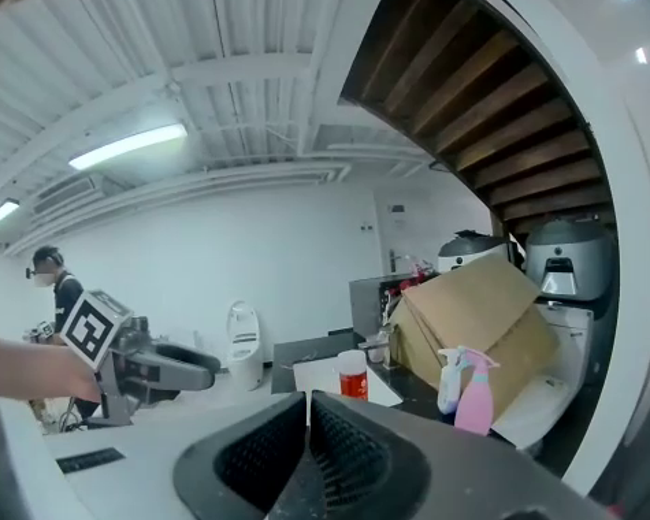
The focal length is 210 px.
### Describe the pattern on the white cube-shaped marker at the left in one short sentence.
It has a black-and-white square pattern like a fiducial marker.

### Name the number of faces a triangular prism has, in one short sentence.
A triangular prism has five faces.

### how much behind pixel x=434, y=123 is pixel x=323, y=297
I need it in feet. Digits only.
4.0

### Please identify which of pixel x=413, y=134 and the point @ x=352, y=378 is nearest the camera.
point @ x=352, y=378

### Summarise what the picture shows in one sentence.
A wide-angle view from a gripper shows a white room with a person at the left, another gripper held nearby, a toilet by the wall, and a cardboard box and spray bottles under a wooden staircase.

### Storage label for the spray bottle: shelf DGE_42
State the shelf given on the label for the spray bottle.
Shelf DGE_42

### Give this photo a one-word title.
Workshop

